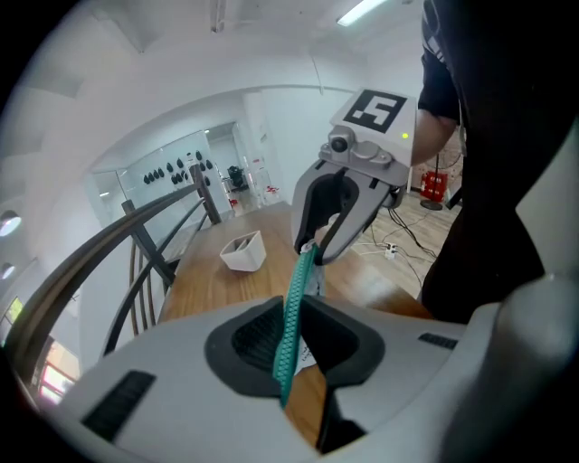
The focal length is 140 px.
Input: Tell me the distance from the camera to the spot at (249,208). (Unit: millimeters)
Output: Approximately 3459 millimeters.
Input: How much more depth does the spot at (243,222) have than the spot at (240,272)? (Unit: millimeters)
Output: Approximately 322 millimeters.
Input: Judge whether the spot at (247,282) lies more than 700 millimeters away from the camera. True or false?
Output: False.
